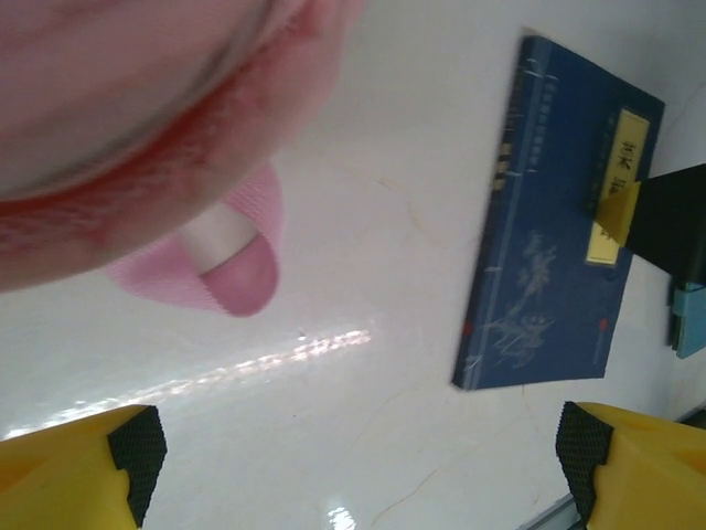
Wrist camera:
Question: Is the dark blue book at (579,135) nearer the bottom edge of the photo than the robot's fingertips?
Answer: No

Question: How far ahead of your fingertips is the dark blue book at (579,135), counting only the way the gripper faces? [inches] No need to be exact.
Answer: Roughly 7 in

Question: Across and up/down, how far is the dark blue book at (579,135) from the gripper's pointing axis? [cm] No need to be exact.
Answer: Right by 12 cm, then up by 3 cm

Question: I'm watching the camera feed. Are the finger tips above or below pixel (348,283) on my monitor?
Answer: Below

